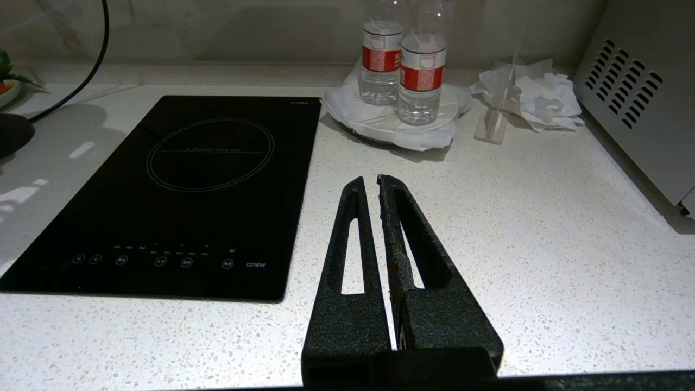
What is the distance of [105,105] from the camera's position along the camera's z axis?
65.4cm

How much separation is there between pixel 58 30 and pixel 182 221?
1.771 feet

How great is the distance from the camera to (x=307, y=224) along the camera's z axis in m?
0.438

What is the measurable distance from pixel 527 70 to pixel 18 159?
2.822ft

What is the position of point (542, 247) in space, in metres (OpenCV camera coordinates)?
(0.230, 0.060, 0.413)

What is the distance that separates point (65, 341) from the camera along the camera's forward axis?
0.333 meters

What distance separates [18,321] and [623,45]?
838mm

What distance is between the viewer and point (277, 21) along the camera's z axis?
0.641 m

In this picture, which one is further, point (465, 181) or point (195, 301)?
point (465, 181)

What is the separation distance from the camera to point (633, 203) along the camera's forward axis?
0.467 m

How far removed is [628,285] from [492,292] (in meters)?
0.152

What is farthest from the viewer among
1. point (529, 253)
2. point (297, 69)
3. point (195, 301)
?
point (297, 69)

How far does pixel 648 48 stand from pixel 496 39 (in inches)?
9.35

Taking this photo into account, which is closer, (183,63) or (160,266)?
(160,266)

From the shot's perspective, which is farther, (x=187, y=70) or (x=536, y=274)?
(x=187, y=70)

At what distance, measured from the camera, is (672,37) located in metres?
0.444

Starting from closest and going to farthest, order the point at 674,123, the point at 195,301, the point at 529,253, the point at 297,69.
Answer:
1. the point at 195,301
2. the point at 529,253
3. the point at 674,123
4. the point at 297,69

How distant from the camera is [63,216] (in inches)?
17.49

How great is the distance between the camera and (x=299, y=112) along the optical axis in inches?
24.50

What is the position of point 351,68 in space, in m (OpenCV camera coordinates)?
(0.007, -0.250, 0.683)

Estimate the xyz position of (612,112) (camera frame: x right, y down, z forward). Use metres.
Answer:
(0.412, -0.132, 0.540)

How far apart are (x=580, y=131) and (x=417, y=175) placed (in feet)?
1.036

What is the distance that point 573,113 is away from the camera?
0.594m
